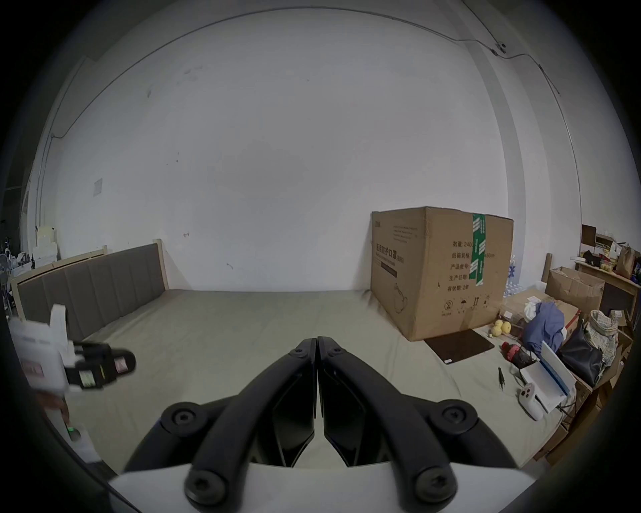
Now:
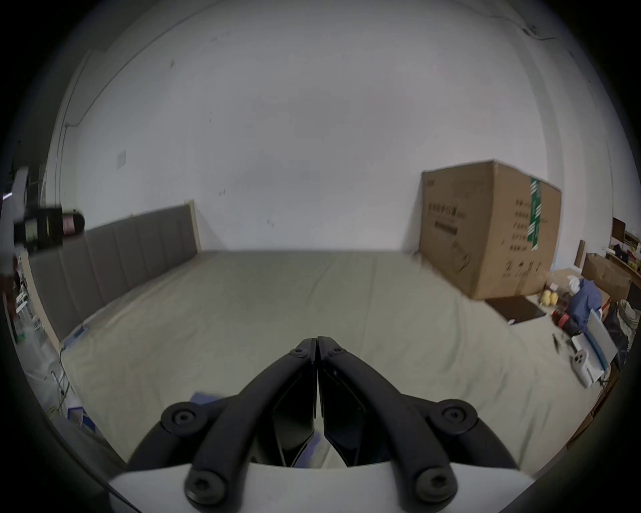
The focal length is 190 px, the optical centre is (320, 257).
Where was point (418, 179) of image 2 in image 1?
[368, 219]
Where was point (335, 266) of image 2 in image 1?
[284, 308]
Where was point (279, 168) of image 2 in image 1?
[237, 213]
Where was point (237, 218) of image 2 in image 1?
[201, 259]
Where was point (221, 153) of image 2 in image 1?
[186, 195]
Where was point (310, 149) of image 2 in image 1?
[265, 196]
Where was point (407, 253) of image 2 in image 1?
[358, 292]
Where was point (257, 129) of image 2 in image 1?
[218, 174]
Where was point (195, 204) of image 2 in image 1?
[163, 244]
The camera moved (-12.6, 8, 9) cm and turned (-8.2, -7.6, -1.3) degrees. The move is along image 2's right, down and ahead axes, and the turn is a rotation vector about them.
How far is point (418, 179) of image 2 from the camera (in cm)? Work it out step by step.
Same point in image 1: (368, 219)
Lens distortion: too large to triangulate
Depth ≈ 95.9 cm
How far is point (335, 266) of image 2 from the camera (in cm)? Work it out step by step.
Same point in image 1: (284, 308)
Lens distortion: small
Corrected for the turn = (284, 308) rotated by (8.2, 7.6, 1.3) degrees = (309, 279)
Disparity in x = 309 − 335 = -26 px
Pixels from centre = 309 − 320 = -11 px
Depth = (focal length × move right − pixels from centre × move ahead) ÷ disparity = (190 × (-12.6) − (-11) × 9) ÷ (-26) = (-2394 − (-99)) ÷ (-26) = -2295 ÷ (-26) = 88.3 cm
